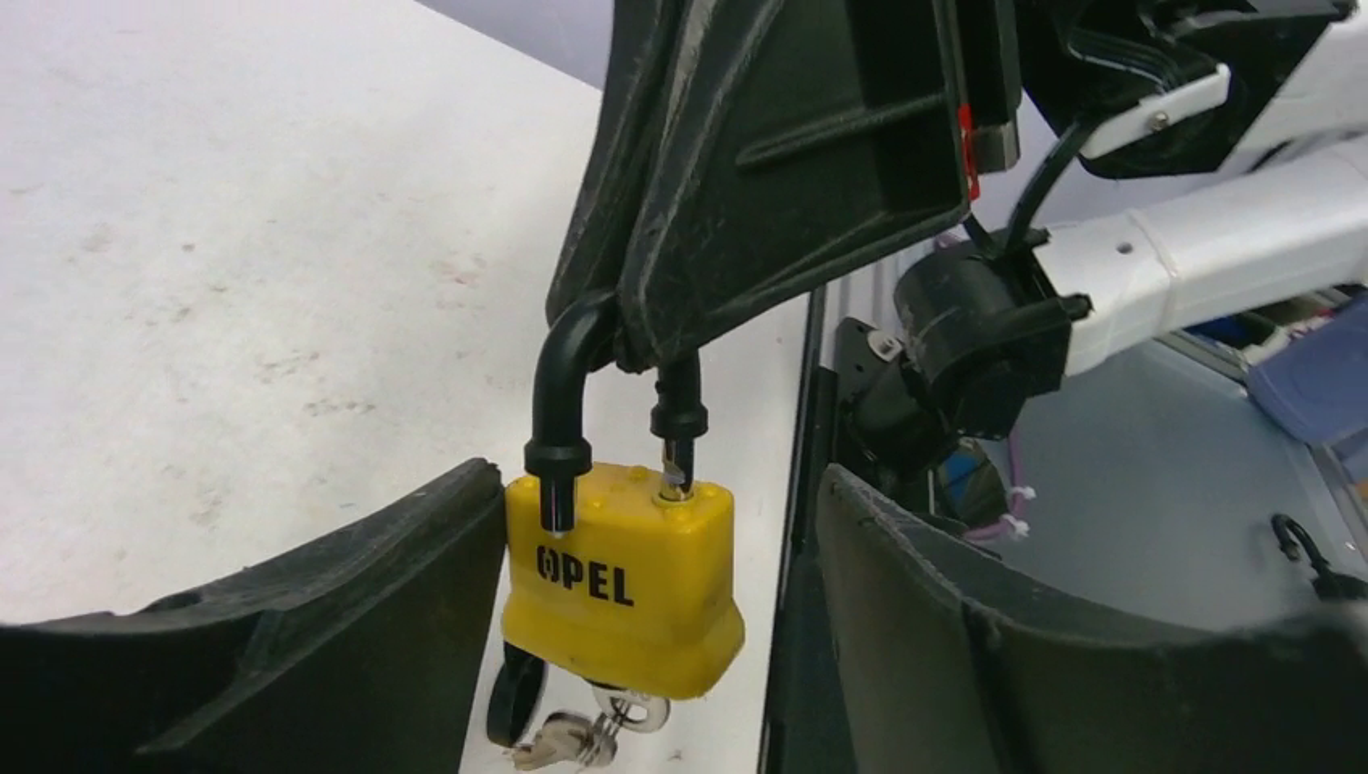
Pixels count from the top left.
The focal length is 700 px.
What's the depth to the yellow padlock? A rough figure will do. 121 mm
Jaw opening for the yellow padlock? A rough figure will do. 40 mm
